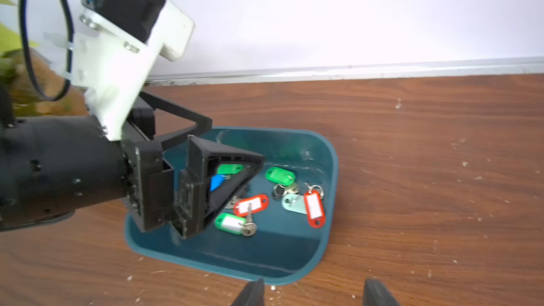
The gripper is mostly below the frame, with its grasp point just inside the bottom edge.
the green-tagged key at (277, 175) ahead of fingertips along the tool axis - 22.6 centimeters
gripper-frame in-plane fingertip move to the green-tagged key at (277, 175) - left by 3.8 centimeters / down by 7.0 centimeters
